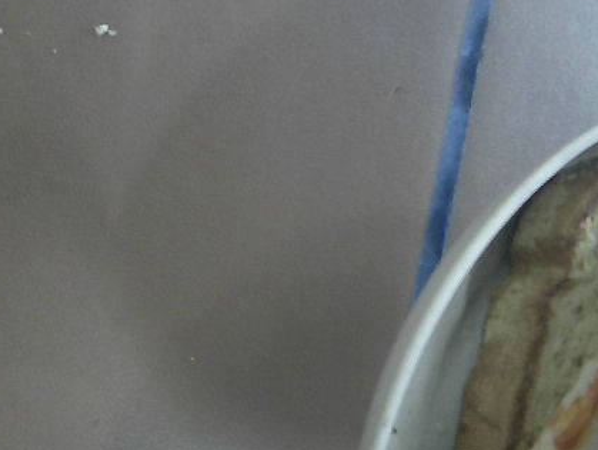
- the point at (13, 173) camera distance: 17.4 centimetres.
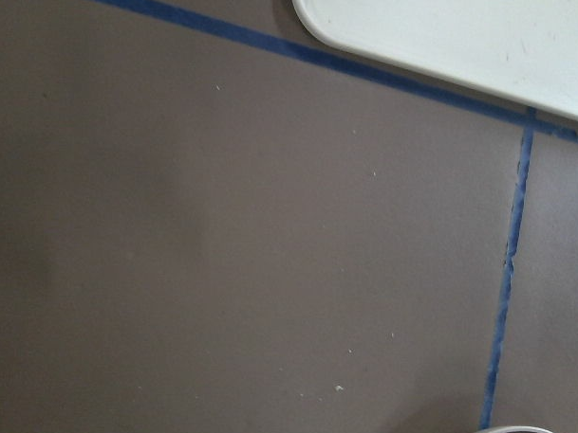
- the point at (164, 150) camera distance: 24.2 centimetres.
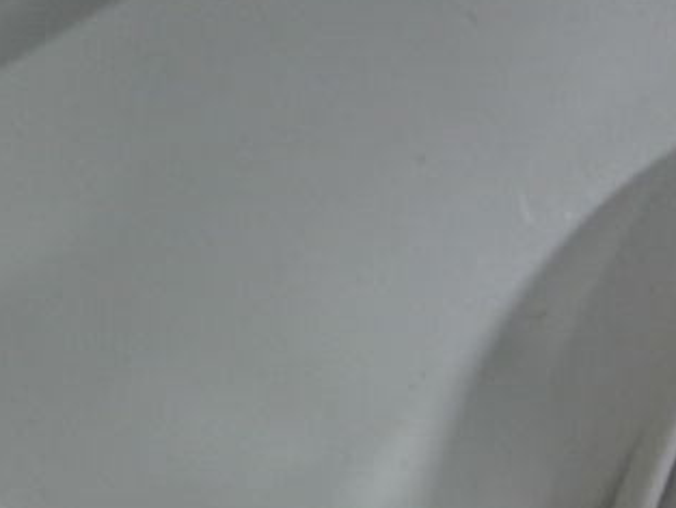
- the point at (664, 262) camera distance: 17.0 centimetres.
